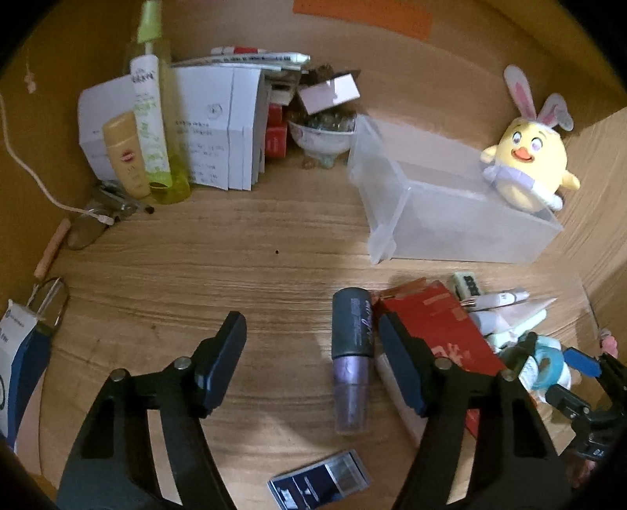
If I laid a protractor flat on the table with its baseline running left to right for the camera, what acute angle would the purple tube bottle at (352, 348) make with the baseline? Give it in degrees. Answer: Roughly 89°.
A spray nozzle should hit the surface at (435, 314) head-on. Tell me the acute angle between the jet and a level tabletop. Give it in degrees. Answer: Roughly 86°.
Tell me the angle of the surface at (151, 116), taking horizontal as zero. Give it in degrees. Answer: Roughly 90°.
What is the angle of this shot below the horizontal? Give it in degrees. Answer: Roughly 48°.
